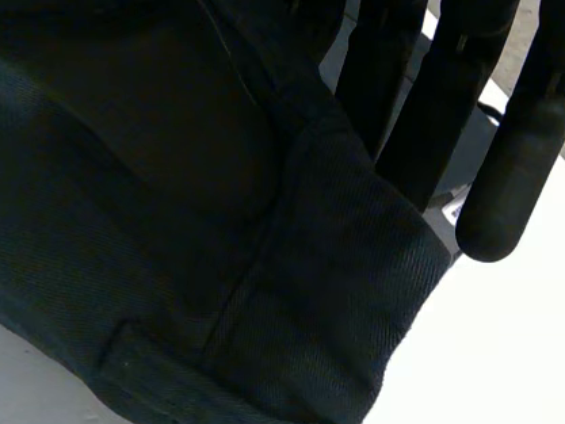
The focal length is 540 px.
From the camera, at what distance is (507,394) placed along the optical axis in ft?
0.792

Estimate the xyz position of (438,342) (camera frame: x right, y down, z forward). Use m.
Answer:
(0.072, 0.060, 0.239)

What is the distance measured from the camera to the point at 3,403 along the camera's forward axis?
0.146 meters

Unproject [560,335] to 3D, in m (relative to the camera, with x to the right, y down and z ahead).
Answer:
(0.166, 0.073, 0.303)

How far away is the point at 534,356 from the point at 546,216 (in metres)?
0.182

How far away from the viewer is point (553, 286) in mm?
342

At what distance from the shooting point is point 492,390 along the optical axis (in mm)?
238

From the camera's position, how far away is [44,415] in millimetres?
149

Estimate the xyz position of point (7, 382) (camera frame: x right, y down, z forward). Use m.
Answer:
(-0.076, 0.047, 0.149)

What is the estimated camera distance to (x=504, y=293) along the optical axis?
0.976 feet

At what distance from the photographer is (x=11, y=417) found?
0.145 meters

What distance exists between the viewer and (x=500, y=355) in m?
0.258

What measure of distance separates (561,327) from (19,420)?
0.961 feet

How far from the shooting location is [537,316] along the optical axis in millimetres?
302
